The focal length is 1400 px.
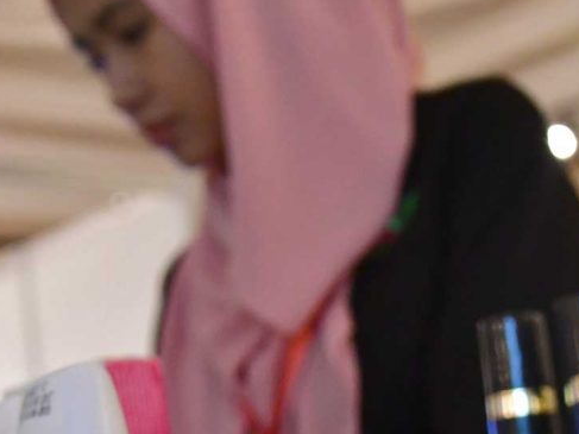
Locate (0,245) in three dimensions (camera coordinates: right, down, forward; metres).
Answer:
(-1.09, 0.11, 5.34)

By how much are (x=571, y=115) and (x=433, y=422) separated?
10.9 ft

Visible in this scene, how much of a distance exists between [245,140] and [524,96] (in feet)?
0.77

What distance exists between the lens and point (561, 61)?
13.5 ft

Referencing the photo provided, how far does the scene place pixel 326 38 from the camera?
1198 millimetres

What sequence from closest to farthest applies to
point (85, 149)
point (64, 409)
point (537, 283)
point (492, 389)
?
point (64, 409) → point (492, 389) → point (537, 283) → point (85, 149)

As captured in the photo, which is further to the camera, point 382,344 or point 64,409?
point 382,344

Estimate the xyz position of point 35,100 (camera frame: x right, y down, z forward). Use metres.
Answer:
(-0.72, -0.33, 4.05)

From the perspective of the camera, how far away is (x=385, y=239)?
44.0 inches

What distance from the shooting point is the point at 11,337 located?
2553 millimetres

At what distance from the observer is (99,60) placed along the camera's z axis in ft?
4.14

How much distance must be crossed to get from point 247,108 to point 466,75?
113 inches

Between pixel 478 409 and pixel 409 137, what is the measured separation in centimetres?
26

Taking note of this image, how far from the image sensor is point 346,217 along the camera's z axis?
113 cm

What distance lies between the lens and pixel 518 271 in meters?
1.04

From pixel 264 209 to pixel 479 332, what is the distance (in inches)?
13.6

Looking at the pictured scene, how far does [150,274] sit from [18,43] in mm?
1236

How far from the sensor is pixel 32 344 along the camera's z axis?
2.59 meters

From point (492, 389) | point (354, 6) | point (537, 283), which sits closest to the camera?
point (492, 389)

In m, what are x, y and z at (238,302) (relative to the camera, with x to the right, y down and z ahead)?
(-0.04, 0.07, 1.15)

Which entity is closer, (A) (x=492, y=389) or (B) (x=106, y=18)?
(A) (x=492, y=389)

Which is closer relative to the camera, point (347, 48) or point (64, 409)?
point (64, 409)

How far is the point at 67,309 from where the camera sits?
8.53 feet
